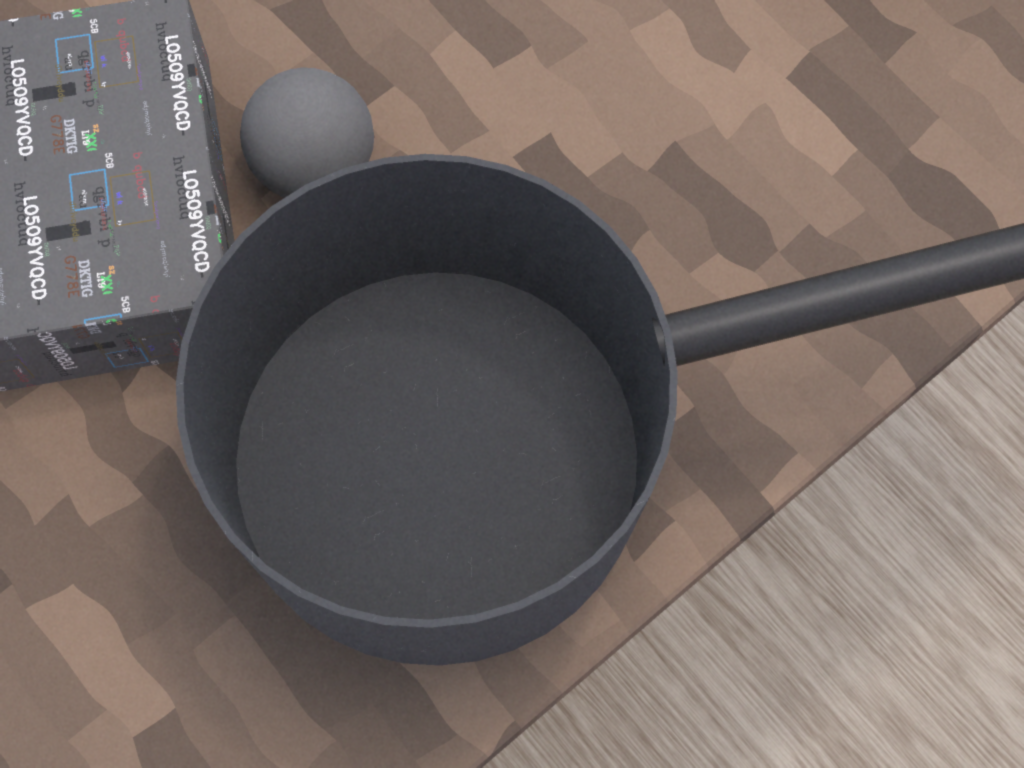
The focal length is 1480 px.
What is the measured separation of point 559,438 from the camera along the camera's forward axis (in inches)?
27.51

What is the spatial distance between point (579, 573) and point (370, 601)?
0.467 ft

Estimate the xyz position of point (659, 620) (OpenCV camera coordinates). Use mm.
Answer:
(144, 231, 1446)

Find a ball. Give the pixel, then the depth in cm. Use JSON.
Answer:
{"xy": [304, 129], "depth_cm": 68.6}

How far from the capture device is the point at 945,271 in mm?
587

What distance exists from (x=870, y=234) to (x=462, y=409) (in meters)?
0.224

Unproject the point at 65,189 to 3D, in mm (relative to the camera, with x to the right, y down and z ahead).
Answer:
(-204, -89, 676)

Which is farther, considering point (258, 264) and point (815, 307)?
point (258, 264)

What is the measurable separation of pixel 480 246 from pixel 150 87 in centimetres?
17.2

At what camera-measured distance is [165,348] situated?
2.281ft

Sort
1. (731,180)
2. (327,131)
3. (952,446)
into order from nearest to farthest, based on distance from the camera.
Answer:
(327,131) < (731,180) < (952,446)

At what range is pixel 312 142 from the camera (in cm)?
68.8

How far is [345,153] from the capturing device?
0.697 metres

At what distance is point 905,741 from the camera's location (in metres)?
1.411

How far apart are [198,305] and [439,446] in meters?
0.148

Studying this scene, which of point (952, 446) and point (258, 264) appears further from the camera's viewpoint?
point (952, 446)

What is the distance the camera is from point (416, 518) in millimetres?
685

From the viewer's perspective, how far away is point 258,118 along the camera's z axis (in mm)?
693
